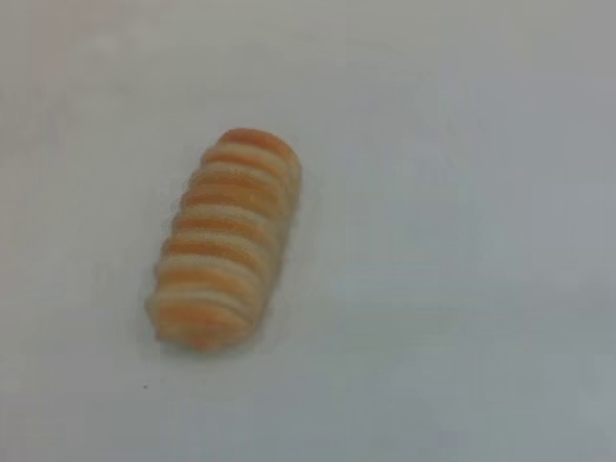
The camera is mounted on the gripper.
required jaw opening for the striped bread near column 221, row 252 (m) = 0.063
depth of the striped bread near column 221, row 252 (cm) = 47.3
